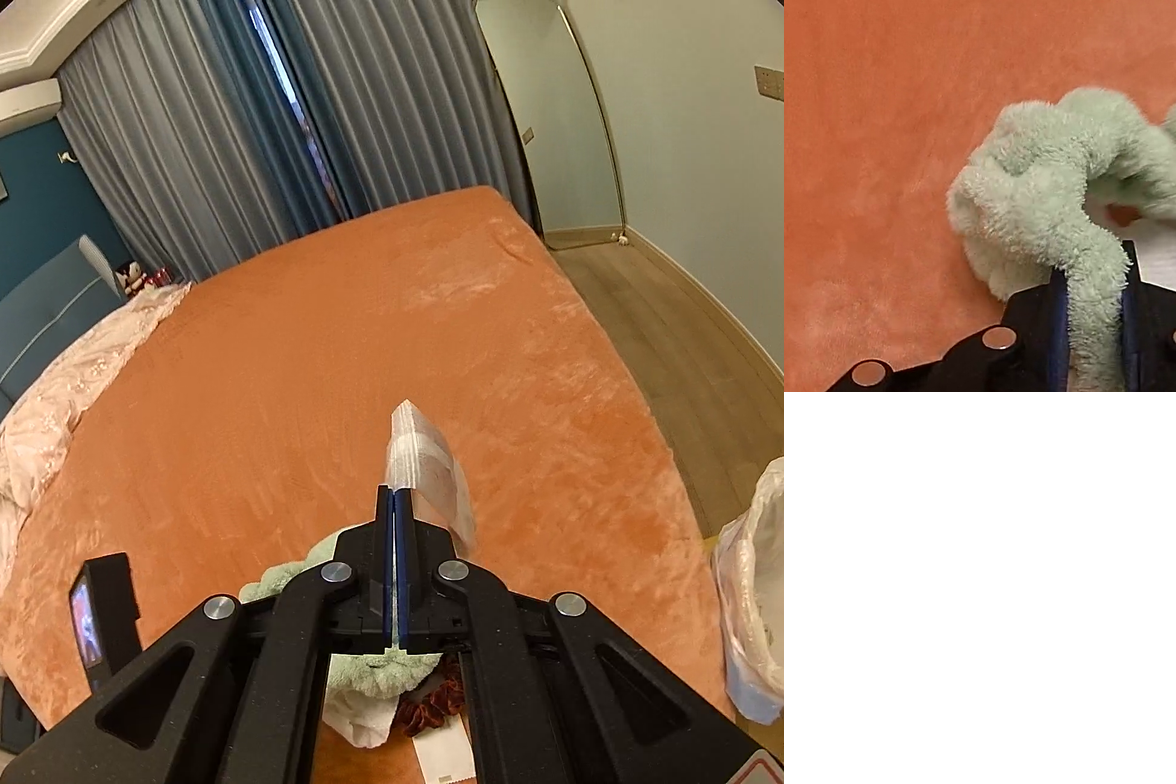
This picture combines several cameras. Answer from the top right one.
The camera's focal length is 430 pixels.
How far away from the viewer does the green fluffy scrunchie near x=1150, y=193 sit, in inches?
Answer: That's 5.4 in.
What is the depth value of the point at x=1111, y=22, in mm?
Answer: Roughly 254 mm from the viewpoint.
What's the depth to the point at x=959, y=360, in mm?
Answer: 80 mm.
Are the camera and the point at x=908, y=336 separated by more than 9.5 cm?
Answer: Yes
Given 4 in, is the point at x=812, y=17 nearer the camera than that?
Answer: No
